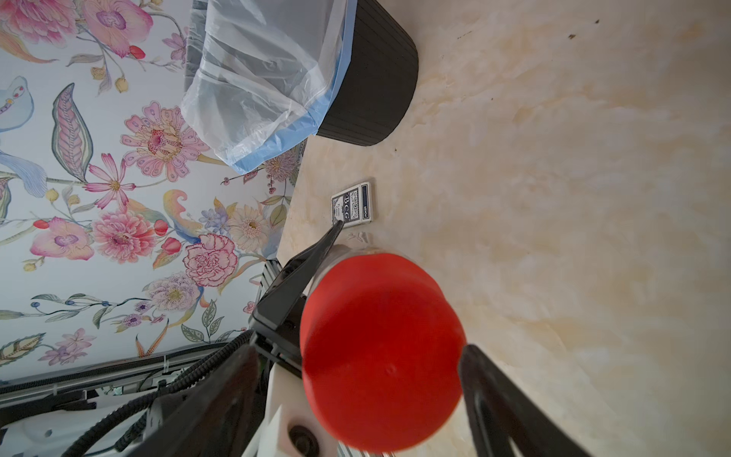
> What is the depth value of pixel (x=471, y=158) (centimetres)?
31.4
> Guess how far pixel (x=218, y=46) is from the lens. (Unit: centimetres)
22.8
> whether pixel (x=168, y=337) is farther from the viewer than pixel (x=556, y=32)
yes
